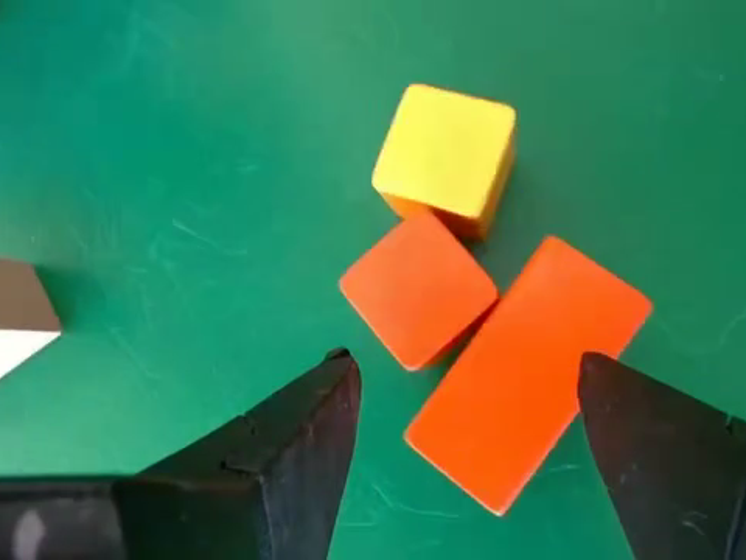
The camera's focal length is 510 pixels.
[INFO] the red cube at (x=417, y=290) - width: 2.9 cm
[INFO] viewer distance to the long red bar at (x=527, y=374): 11.4 cm
[INFO] the yellow cube at (x=446, y=150) camera depth: 11.9 cm
